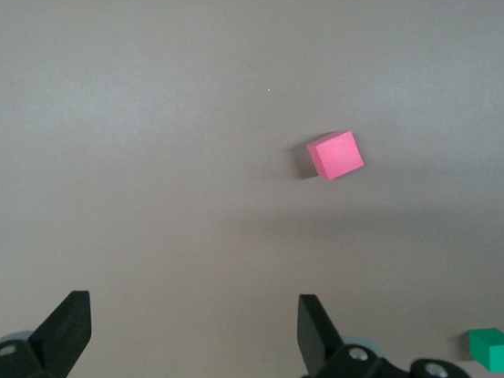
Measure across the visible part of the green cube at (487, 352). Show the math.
True size ≈ 6.8 cm
Edge pixels: (487, 329), (487, 369)
Size in the image = 369 - 329 = 40 px
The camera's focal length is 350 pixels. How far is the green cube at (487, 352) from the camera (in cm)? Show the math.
Depth = focal length · true size / size in the image = 350 · 6.8 / 40 = 59.5 cm
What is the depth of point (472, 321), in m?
0.646
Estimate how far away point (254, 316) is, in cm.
65.2
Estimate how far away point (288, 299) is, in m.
0.646
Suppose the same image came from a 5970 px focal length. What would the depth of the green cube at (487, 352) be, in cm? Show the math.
Depth = focal length · true size / size in the image = 5970 · 6.8 / 40 = 1014.9 cm
